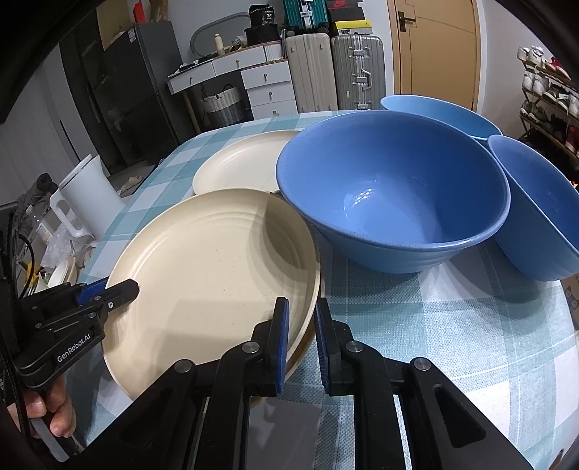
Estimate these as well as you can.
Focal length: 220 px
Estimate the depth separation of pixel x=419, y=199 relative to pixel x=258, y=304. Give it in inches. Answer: Roughly 2in.
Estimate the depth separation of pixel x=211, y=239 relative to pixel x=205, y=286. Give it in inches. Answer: Roughly 1in.
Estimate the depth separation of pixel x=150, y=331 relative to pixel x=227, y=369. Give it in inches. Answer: Roughly 3in.
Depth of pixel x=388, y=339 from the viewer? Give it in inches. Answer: Roughly 6in.
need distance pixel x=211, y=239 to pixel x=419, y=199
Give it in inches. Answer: Roughly 8in.
